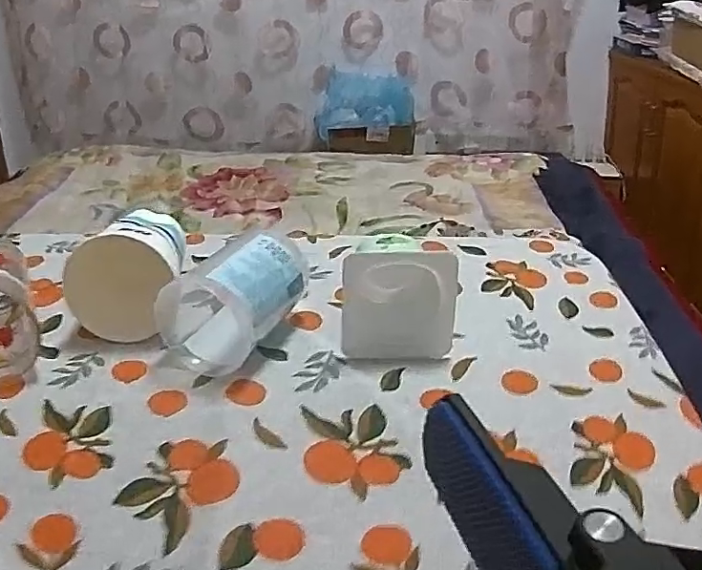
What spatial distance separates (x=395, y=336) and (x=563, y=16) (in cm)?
206.8

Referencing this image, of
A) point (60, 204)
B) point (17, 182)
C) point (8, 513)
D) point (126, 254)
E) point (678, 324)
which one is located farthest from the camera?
point (17, 182)

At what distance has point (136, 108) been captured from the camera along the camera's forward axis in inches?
83.89

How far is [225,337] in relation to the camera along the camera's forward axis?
1.053 ft

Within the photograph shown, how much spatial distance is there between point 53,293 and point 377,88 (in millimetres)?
1859

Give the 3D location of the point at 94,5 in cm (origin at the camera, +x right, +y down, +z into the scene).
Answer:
(-94.4, -108.6, 192.3)

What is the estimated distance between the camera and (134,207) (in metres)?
1.24

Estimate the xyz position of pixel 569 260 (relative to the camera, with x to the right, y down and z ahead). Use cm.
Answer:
(17.4, -1.7, 44.3)

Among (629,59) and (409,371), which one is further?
(629,59)

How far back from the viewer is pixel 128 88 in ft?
6.87

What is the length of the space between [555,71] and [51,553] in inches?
88.00

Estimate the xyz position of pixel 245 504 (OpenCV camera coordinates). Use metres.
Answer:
(-0.041, 0.095, 0.240)

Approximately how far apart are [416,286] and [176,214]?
3.267ft

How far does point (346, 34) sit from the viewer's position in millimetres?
2037

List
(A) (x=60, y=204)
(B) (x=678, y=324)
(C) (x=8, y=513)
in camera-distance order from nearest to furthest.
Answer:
1. (C) (x=8, y=513)
2. (B) (x=678, y=324)
3. (A) (x=60, y=204)

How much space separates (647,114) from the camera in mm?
1823

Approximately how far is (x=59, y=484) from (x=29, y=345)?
4.83 inches

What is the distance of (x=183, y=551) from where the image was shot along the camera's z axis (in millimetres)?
215

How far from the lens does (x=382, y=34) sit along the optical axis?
203.8 cm

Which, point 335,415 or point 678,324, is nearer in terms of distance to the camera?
point 335,415

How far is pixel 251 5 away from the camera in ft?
6.47

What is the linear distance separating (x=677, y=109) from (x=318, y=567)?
187.2 cm

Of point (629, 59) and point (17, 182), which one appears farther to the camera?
point (629, 59)
